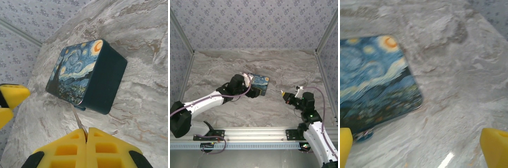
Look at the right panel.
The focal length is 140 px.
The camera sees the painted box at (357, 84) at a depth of 16.9 centimetres.
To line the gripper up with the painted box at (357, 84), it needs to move 6.9 centimetres left.
